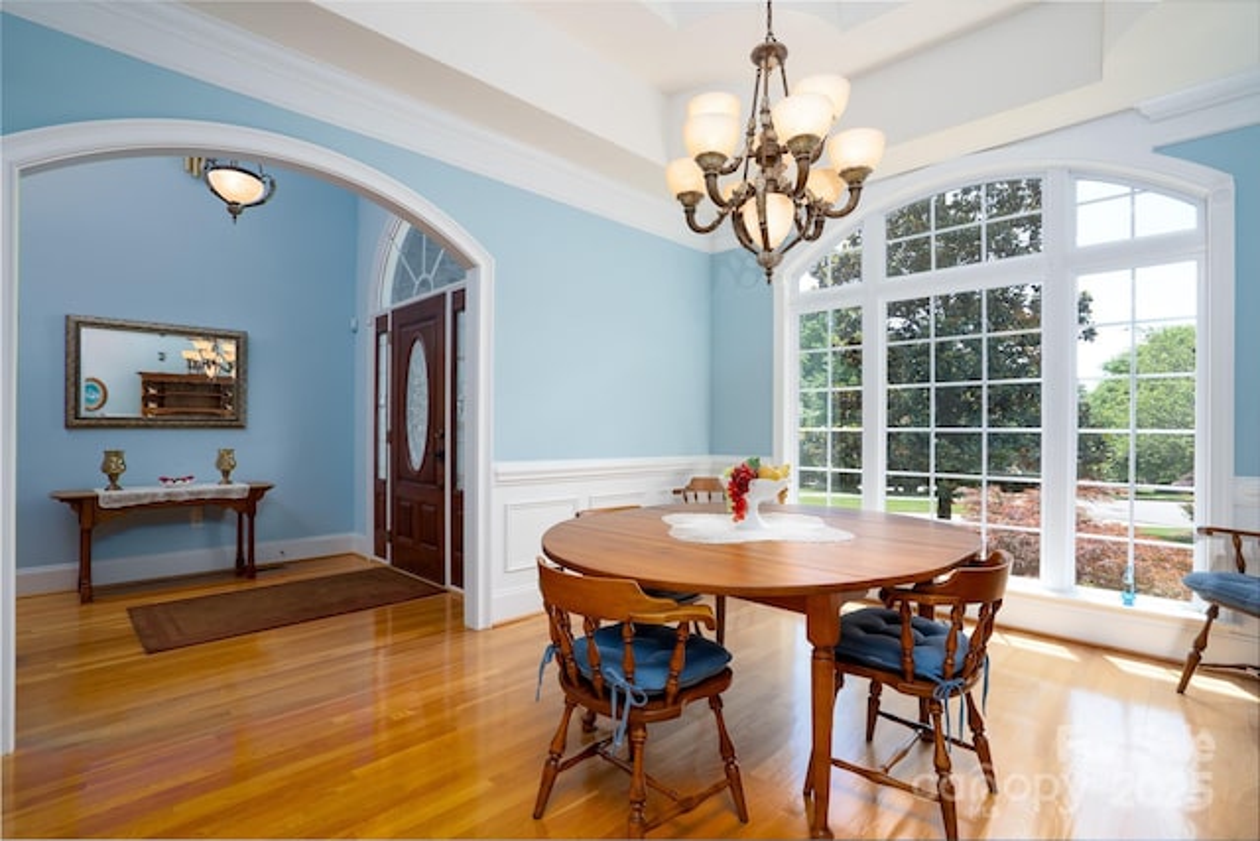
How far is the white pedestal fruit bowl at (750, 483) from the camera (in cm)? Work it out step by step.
Opposite edges: (755, 457), (755, 521)
Physical span ~ 25.4 cm
Span in pixels = 521 - 457 = 64 px
Focal length ~ 590 px
Distance from the camera = focal length * physical span / span in pixels = 590 * 25.4 / 64 = 234.2 cm
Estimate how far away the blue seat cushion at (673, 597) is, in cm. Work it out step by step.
Opposite edges: (646, 593), (700, 599)
Physical span ~ 24.5 cm
Span in pixels = sqrt((700 - 646)**2 + (599 - 593)**2) = 54 px
Distance from the camera = focal length * physical span / span in pixels = 590 * 24.5 / 54 = 267.7 cm
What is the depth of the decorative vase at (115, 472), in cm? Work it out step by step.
Opposite edges: (113, 449), (113, 490)
Physical span ~ 30.1 cm
Span in pixels = 490 - 449 = 41 px
Distance from the camera = focal length * physical span / span in pixels = 590 * 30.1 / 41 = 433.1 cm
